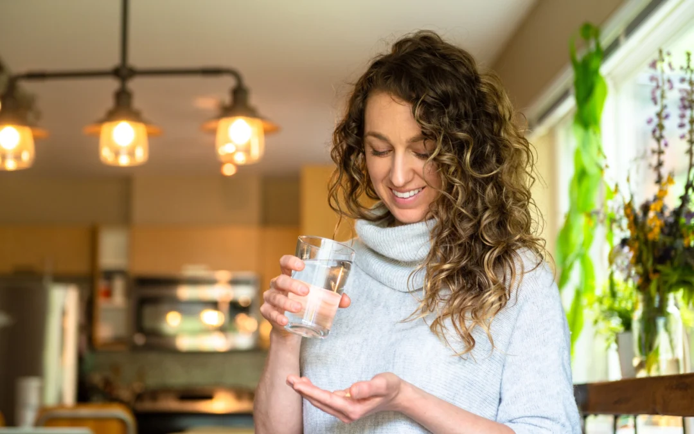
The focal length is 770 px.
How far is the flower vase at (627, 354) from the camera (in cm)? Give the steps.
Opposite edges: (624, 331), (628, 378)
Physical size: about 12.8 cm
Apparent size = sqrt((628 - 624)^2 + (378 - 331)^2) = 47 px
Distance from the camera = focal length * physical size / apparent size = 770 * 12.8 / 47 = 209.7 cm
